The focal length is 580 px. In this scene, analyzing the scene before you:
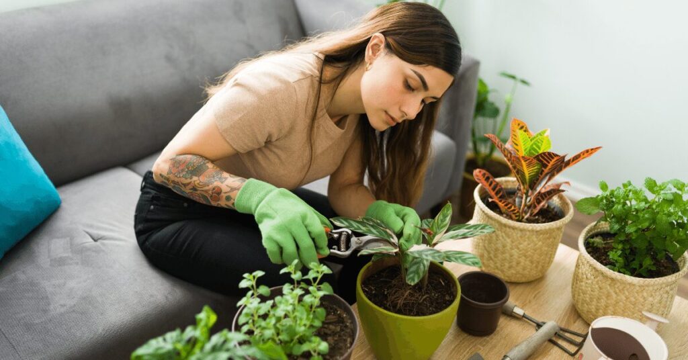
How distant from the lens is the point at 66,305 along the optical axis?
3.87 ft

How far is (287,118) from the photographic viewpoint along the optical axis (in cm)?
117

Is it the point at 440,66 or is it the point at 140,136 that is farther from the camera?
the point at 140,136

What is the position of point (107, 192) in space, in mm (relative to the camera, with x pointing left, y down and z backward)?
(658, 35, -1604)

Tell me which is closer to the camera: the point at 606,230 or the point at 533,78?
the point at 606,230

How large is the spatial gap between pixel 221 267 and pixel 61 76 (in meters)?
0.80

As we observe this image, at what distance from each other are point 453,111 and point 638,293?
3.48 ft

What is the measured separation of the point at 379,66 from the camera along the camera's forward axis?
3.71 feet

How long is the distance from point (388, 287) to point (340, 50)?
0.52 metres

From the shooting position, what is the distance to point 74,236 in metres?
1.39

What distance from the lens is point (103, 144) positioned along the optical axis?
5.52 feet

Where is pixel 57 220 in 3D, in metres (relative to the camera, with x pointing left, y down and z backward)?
(0.72, 0.10, -1.46)

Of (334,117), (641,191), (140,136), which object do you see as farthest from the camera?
(140,136)

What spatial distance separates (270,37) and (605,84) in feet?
4.29

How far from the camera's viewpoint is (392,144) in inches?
54.2

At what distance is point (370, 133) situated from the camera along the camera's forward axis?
4.53 ft

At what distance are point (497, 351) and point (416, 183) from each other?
20.1 inches

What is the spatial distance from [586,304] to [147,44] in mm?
1413

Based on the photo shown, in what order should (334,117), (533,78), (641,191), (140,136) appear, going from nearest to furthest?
(641,191) < (334,117) < (140,136) < (533,78)

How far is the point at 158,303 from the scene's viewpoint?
4.01 feet

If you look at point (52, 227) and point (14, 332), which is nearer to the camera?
point (14, 332)

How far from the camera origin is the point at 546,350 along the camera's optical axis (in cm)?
102

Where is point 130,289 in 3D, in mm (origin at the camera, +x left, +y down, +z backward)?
(459, 236, -1238)
